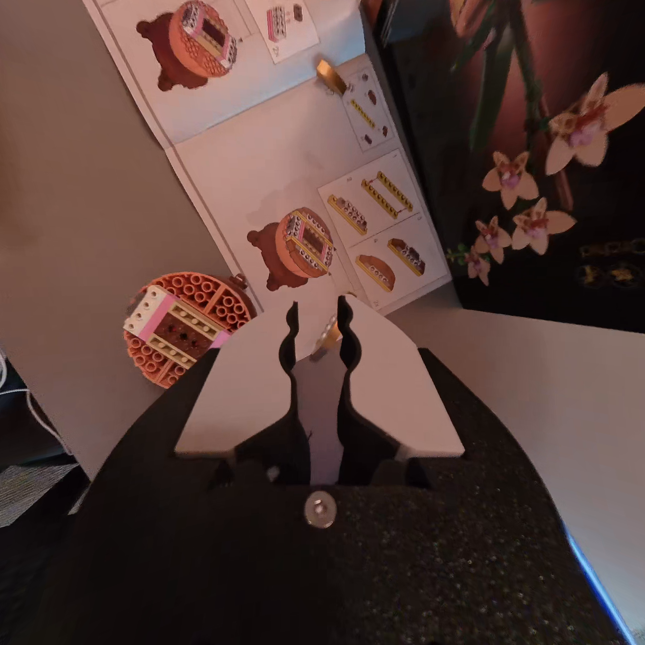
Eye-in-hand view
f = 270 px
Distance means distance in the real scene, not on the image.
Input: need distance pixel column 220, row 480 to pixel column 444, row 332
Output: approx. 241 mm
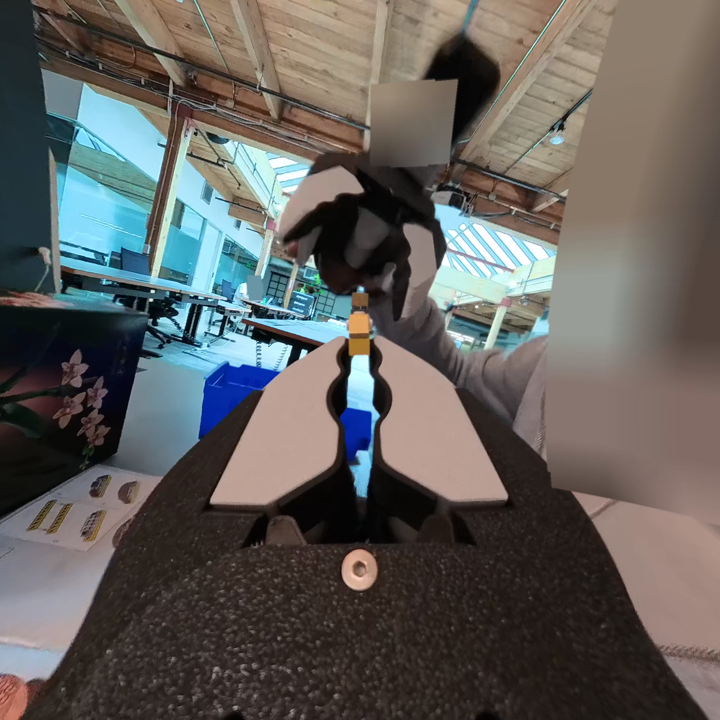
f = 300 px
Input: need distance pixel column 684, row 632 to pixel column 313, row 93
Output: approx. 4928 mm
